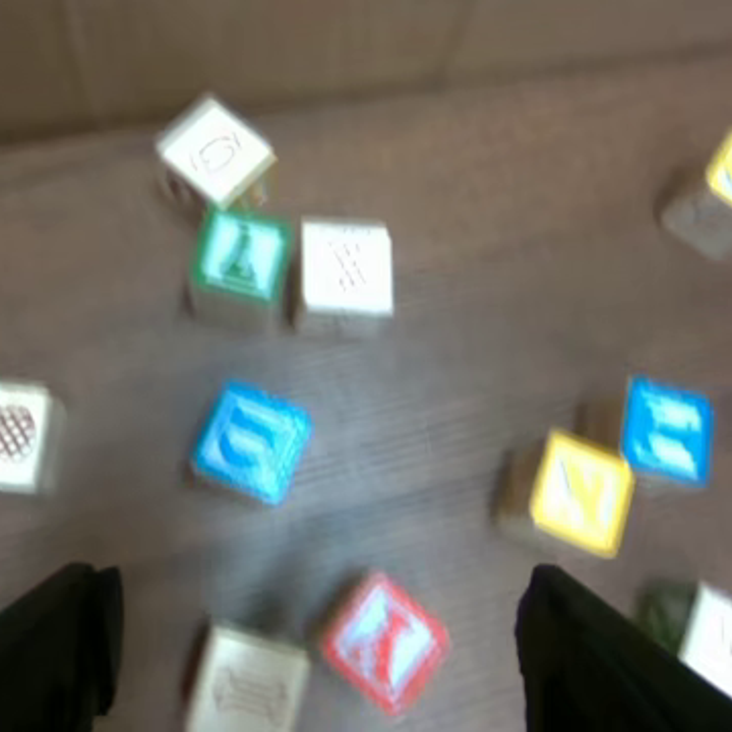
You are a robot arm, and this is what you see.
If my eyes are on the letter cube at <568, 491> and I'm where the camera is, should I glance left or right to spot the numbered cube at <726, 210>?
Right.
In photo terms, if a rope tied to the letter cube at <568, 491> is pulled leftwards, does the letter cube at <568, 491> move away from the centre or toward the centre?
Toward the centre.
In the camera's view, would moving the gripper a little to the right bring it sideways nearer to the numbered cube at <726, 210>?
Yes.
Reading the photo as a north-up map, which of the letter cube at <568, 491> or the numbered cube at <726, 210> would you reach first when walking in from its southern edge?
The letter cube.
